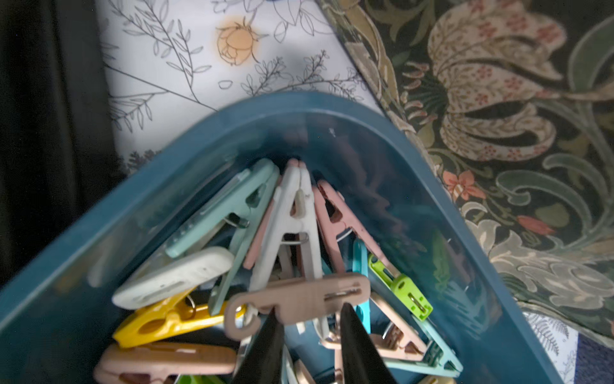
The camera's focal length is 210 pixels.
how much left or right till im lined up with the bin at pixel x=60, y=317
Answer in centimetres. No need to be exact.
8 cm to the left
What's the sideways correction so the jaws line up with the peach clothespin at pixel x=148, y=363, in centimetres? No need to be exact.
7 cm to the left
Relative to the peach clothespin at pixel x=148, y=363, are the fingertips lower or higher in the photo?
higher
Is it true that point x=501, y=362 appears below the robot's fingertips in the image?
yes
